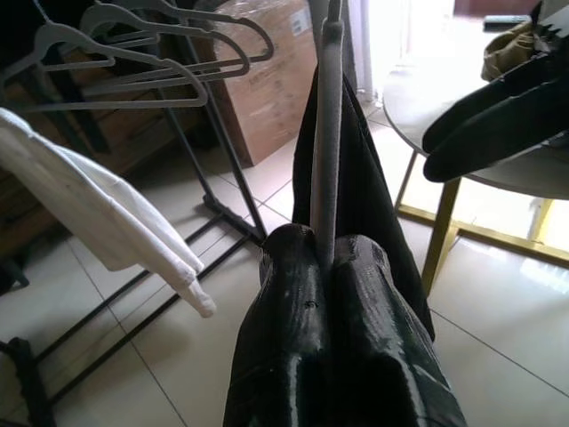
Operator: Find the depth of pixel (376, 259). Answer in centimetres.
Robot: 8.0 cm
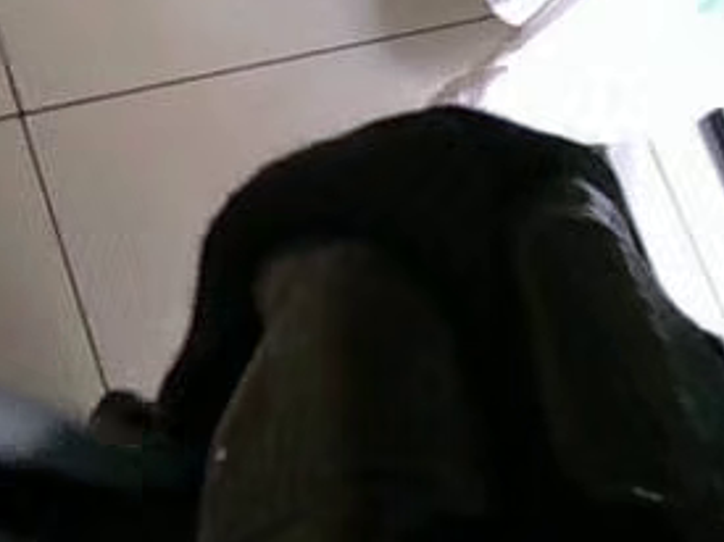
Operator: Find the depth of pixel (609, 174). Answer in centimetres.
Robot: 9.6 cm
